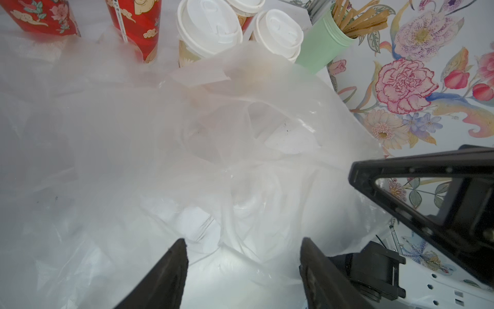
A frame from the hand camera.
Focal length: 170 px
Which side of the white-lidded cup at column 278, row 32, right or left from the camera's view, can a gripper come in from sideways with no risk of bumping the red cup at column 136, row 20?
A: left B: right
B: right
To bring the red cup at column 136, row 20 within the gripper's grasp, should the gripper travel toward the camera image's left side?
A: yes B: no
A: yes
